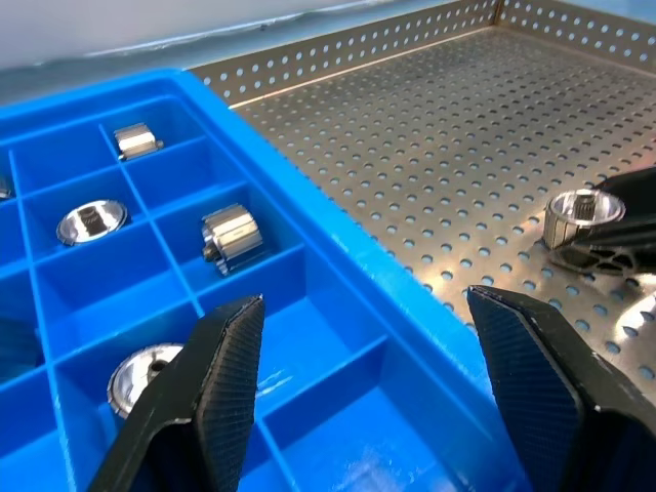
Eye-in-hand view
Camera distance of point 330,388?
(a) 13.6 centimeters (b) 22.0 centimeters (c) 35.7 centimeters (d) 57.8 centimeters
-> a
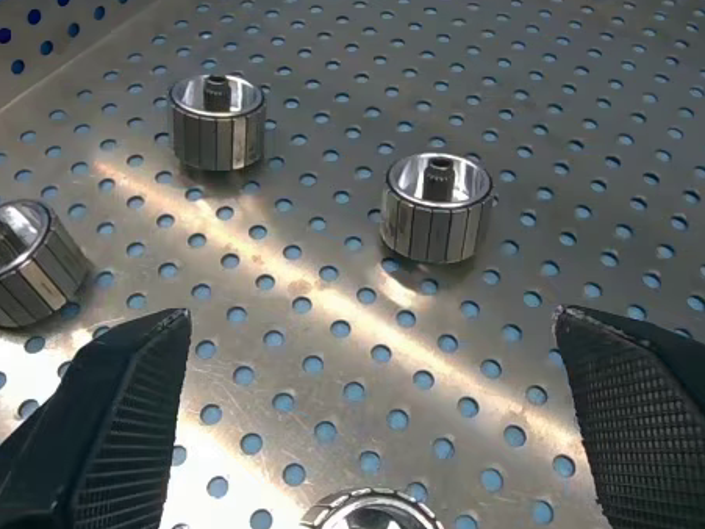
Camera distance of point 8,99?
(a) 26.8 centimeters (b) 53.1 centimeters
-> a
